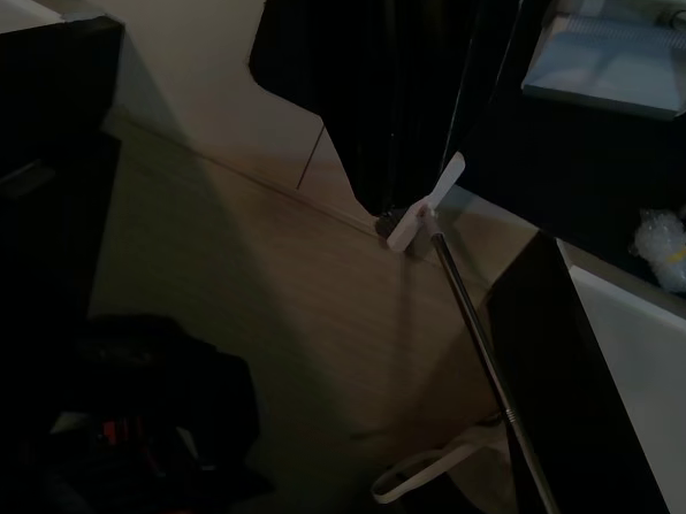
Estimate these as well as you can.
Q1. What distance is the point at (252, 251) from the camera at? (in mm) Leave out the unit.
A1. 908

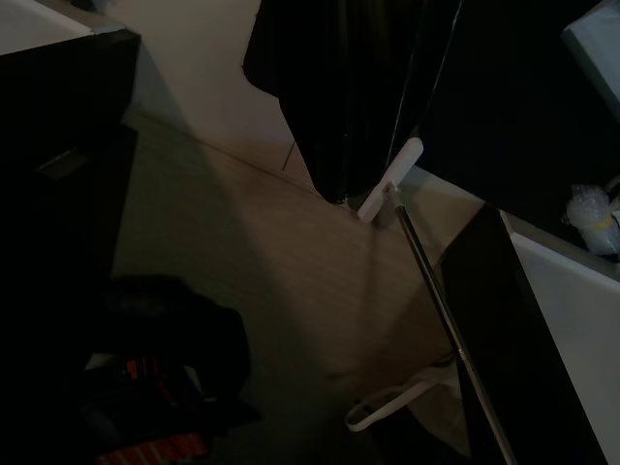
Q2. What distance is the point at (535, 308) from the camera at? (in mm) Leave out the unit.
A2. 570

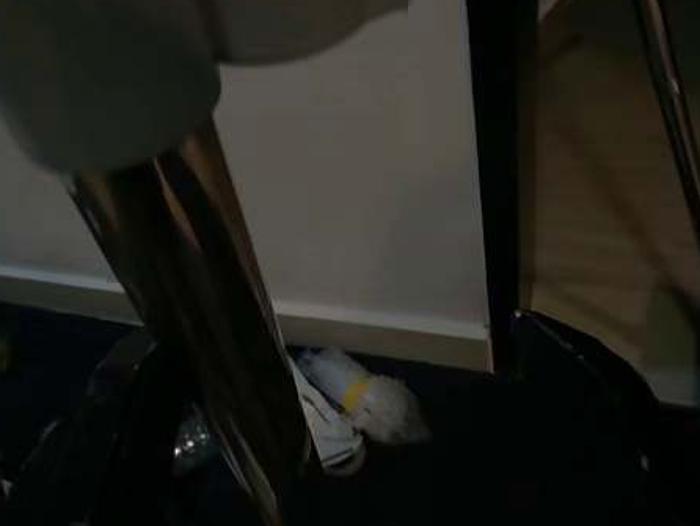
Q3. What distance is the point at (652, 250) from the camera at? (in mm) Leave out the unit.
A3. 874

